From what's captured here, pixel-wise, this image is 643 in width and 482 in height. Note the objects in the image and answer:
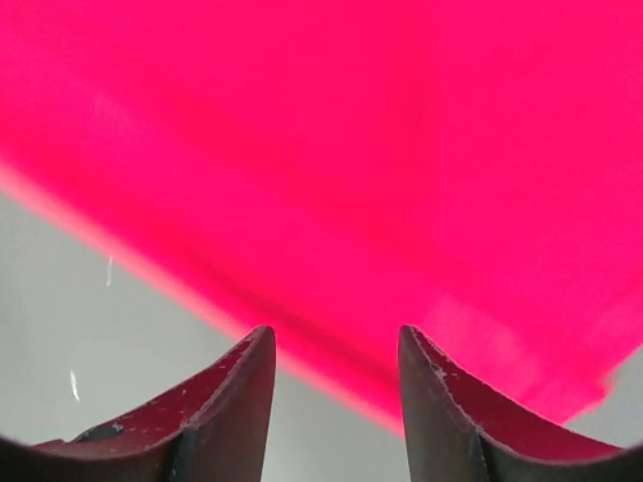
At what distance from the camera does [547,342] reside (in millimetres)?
213

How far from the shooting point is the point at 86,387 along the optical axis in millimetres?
301

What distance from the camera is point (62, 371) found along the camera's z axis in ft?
0.986

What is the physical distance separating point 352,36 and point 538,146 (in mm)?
81

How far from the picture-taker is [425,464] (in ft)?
0.316

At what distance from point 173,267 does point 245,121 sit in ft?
0.274

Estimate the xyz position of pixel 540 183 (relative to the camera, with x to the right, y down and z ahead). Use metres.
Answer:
(0.085, -0.022, 0.191)

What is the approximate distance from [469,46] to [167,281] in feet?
0.581

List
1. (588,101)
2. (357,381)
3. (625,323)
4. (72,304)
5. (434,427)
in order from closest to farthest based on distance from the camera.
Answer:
(434,427) → (588,101) → (625,323) → (357,381) → (72,304)

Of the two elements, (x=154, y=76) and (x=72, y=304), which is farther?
(x=72, y=304)

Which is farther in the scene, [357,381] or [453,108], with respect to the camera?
[357,381]

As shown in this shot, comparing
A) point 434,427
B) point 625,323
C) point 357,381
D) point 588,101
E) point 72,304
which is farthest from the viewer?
point 72,304

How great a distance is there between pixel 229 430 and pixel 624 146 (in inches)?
6.77

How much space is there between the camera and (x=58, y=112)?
0.234m

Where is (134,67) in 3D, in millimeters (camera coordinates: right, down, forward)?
(-78, -72, 215)

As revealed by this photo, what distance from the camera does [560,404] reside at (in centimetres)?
22.4

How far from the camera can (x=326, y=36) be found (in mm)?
191

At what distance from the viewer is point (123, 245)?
255 millimetres

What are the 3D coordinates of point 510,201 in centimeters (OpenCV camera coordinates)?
(7.5, -1.5, 19.6)

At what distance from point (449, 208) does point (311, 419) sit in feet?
0.459

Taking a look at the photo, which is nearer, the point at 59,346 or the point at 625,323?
the point at 625,323

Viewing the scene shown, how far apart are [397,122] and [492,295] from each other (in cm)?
8.3

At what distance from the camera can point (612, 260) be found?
7.65 inches
